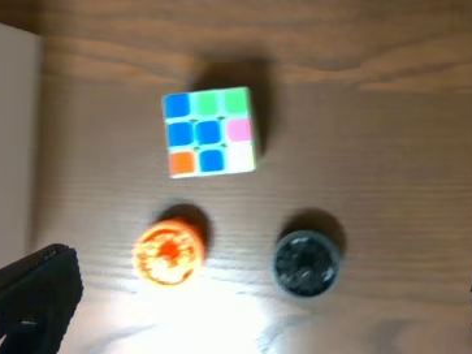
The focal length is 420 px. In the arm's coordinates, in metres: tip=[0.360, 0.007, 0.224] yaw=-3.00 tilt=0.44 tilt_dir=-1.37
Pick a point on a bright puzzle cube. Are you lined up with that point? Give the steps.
Bright puzzle cube: pixel (208, 121)
Going straight down, the gripper lands at: (283, 175)
Gap right in the image: about -0.049 m
Gap up in the image: about 0.040 m
Image right, in the arm's axes = (cos(yaw), sin(yaw)) = (cos(-3.00), sin(-3.00)) = (-0.990, -0.141)
Image up, in the arm's axes = (-sin(yaw), cos(yaw)) = (0.141, -0.990)
Move = gap right * image right + gap up * image up = -0.049 * (-0.990, -0.141) + 0.040 * (0.141, -0.990) = (0.054, -0.033) m
New position = tip + move = (0.360, 0.007) + (0.054, -0.033) = (0.414, -0.026) m
Distance to move = sqrt(0.054^2 + (-0.033)^2) = 0.063 m
Lined up (within 0.02 m)? 0.063 >= 0.02, so no
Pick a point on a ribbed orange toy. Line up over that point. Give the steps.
Ribbed orange toy: pixel (168, 249)
Going straight down, the gripper lands at: (283, 175)
Gap right in the image: about -0.085 m
Gap up in the image: about -0.055 m
Image right, in the arm's axes = (cos(yaw), sin(yaw)) = (cos(-3.00), sin(-3.00)) = (-0.990, -0.141)
Image up, in the arm's axes = (-sin(yaw), cos(yaw)) = (0.141, -0.990)
Move = gap right * image right + gap up * image up = -0.085 * (-0.990, -0.141) + (-0.055) * (0.141, -0.990) = (0.076, 0.066) m
New position = tip + move = (0.360, 0.007) + (0.076, 0.066) = (0.436, 0.073) m
Distance to move = sqrt(0.076^2 + 0.066^2) = 0.101 m
Lined up before the move (within 0.02 m)? 0.101 >= 0.02, so no
